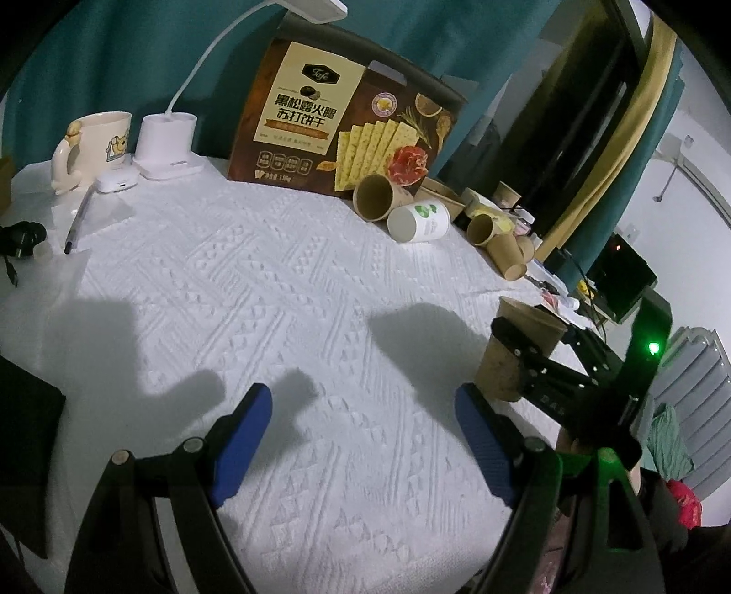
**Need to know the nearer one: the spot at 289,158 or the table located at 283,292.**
the table located at 283,292

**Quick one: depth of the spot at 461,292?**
384mm

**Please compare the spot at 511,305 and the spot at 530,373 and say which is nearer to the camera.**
the spot at 530,373

